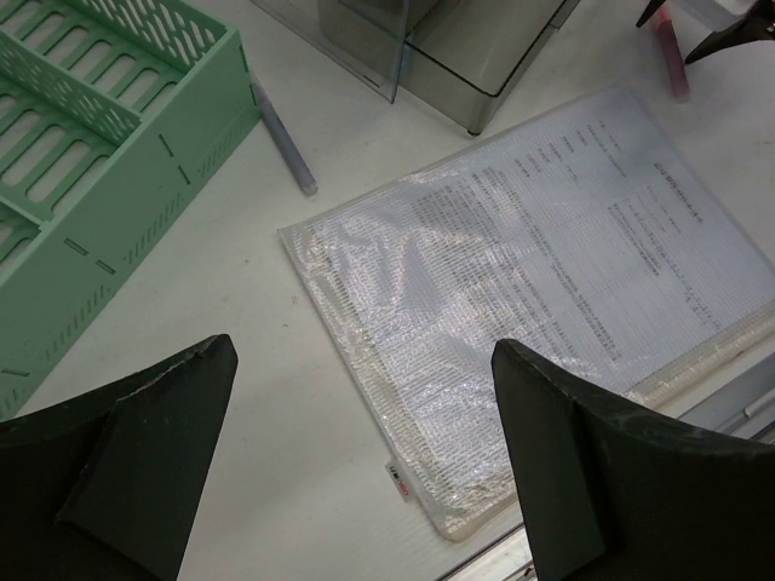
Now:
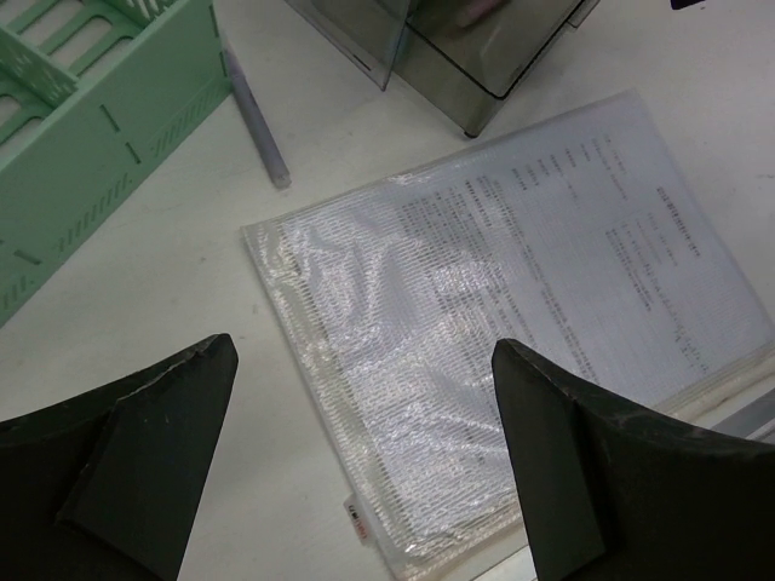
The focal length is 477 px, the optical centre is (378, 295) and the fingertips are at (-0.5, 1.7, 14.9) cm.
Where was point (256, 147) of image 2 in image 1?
[285, 162]
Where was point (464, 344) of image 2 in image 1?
[483, 317]
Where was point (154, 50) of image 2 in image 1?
[197, 87]
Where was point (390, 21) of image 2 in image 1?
[392, 42]
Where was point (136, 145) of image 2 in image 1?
[186, 168]
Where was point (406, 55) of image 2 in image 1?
[409, 70]
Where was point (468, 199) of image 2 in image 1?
[476, 189]
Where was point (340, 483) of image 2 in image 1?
[381, 447]
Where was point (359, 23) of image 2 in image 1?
[365, 47]
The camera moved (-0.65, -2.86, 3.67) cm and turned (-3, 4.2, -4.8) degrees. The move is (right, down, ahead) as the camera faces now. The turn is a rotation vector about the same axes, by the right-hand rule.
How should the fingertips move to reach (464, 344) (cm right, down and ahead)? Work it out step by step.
Same point in image 1: (483, 317)
Lens distortion: small
Corrected for the turn = (483, 317) rotated by (3, -4.2, 4.8) degrees = (446, 299)
Disparity in y = 299 − 344 = -45 px
Pixels from centre = 299 − 295 = 4 px
Depth = (focal length × move down − pixels from centre × move ahead) / disparity = (477 × (-2.86) − 4 × 3.67) / (-45) = (-1364.22 − 14.68) / (-45) = -1378.9 / (-45) = 30.6 cm
Right of the camera = (x − centre x) × depth / focal length = (464 − 378) × 30.6 / 477 = 5.5 cm
Down from the camera = (y − centre y) × depth / focal length = (344 − 295) × 30.6 / 477 = 3.1 cm
Offset = (right, down, depth) − fingertips = (5.5, 3.1, 30.6) − (-0.5, 1.7, 14.9) = (6.0, 1.4, 15.7) cm
Between the fingers? no
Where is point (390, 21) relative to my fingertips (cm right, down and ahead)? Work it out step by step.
Same point in image 1: (392, 42)
Lens distortion: small, but the point shifts too little to triangulate reliably
Depth ≈ 28.8 cm
Right of the camera ≈ 0.7 cm
Down from the camera ≈ -16.7 cm
Offset = (right, down, depth) − fingertips = (0.7, -16.7, 28.8) − (-0.5, 1.7, 14.9) = (1.2, -18.4, 13.9) cm
Between the fingers? no
